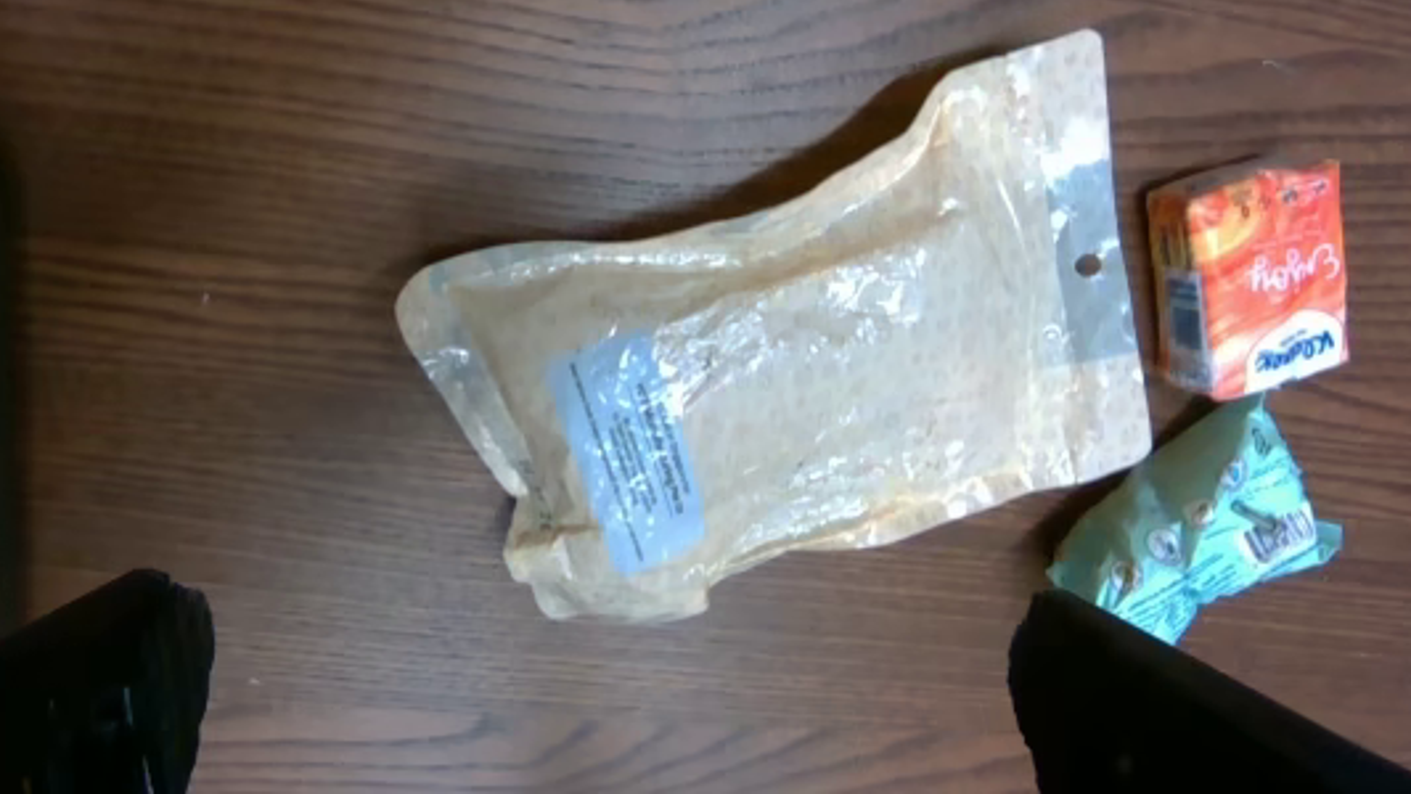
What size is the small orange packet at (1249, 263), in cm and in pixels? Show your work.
Actual span ≈ 7.7 cm
Endpoints: (1241, 166), (1260, 390)
Span in the image = √((1260 - 1241)² + (390 - 166)²) = 225 px
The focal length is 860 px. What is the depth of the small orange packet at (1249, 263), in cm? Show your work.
Depth = focal length × actual span / span in the image = 860 × 7.7 / 225 = 29.4 cm
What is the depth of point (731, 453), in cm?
26.6
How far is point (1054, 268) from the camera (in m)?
0.284
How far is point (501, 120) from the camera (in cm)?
27.1
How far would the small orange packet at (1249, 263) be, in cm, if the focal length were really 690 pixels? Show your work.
Depth = focal length × actual span / span in the image = 690 × 7.7 / 225 = 23.6 cm
